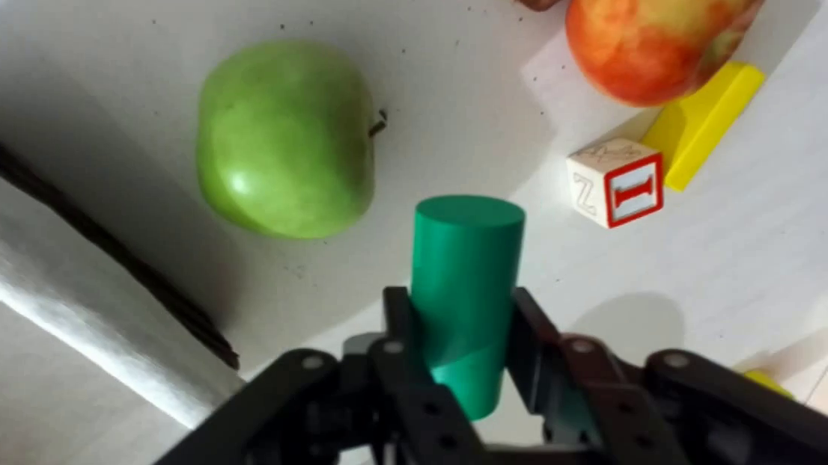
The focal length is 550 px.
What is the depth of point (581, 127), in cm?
26.6
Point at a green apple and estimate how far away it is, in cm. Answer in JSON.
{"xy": [285, 142], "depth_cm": 18.8}
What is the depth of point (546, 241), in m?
0.290
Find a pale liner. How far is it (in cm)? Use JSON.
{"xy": [43, 247], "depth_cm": 15.8}
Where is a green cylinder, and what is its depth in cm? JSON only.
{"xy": [466, 255], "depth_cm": 14.3}
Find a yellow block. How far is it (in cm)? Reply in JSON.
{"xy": [704, 123], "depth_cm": 25.2}
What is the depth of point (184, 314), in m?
0.233
